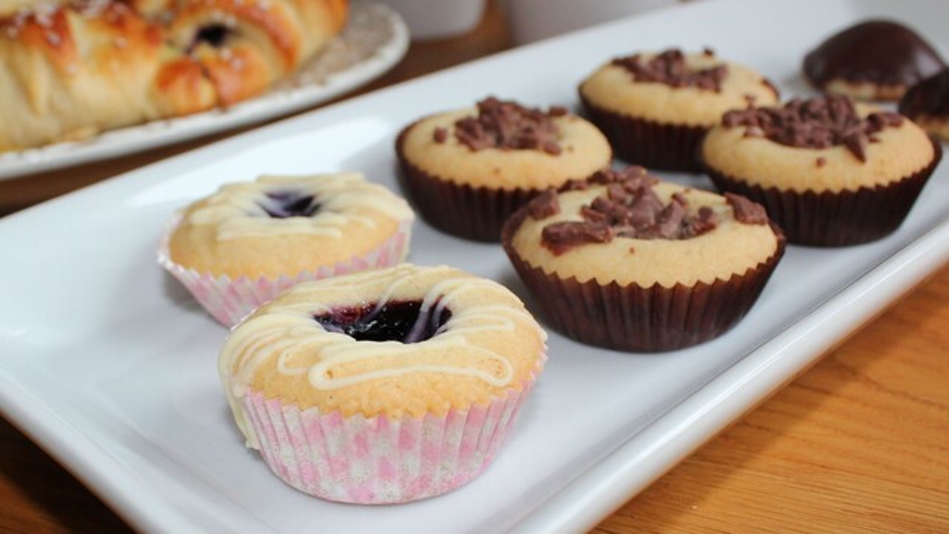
Q: To pick up the glazed pastry located at (383, 380), how wide is it across?
A: 70 millimeters
Q: The length of the chocolate candy located at (872, 60) is what?
A: 48 millimeters
Q: I want to know how far the glazed pastry located at (383, 380) is from the pleated cupcake liner located at (381, 447).
A: 16 millimeters
